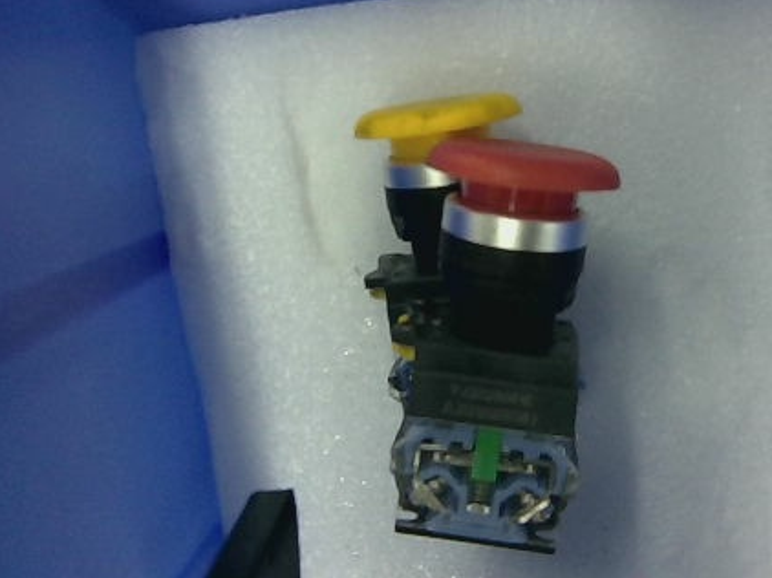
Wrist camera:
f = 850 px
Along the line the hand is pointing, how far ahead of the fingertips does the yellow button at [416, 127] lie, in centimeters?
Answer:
3.0
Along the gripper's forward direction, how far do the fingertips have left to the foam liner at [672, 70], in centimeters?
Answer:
6.2
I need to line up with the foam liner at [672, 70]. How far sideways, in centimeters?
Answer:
3.4 right
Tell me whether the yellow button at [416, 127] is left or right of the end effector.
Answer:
left
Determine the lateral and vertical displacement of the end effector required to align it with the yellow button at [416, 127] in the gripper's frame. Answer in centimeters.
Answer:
2.7 left; 7.1 up
